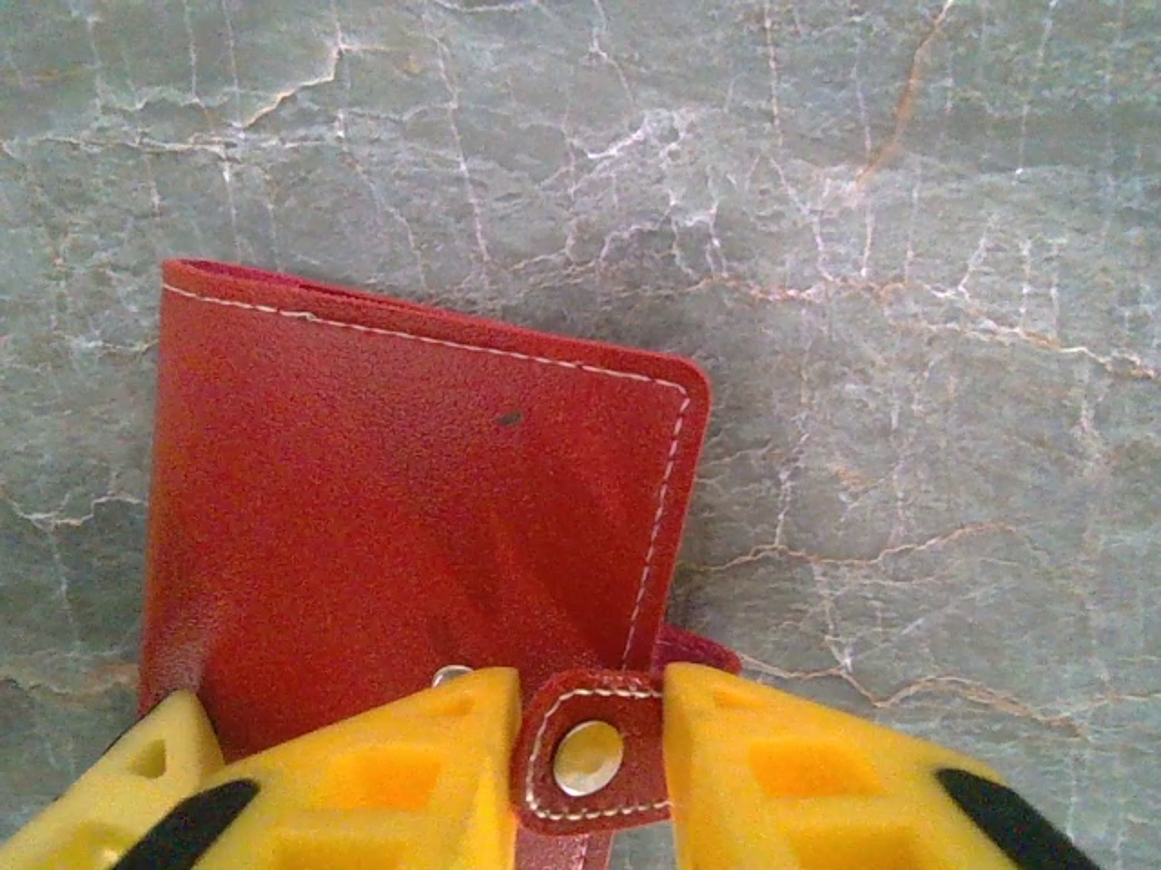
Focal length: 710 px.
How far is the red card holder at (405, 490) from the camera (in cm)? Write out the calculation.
Physical size ≈ 7.3 cm
Opposite edges: (152, 505), (679, 535)
Apparent size = √((679 − 152)² + (535 − 505)²) = 528 px
Depth = focal length × physical size ÷ apparent size = 710 × 7.3 ÷ 528 = 9.8 cm
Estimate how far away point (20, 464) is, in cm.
11.8
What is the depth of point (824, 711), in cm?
7.5
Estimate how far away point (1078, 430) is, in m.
0.10
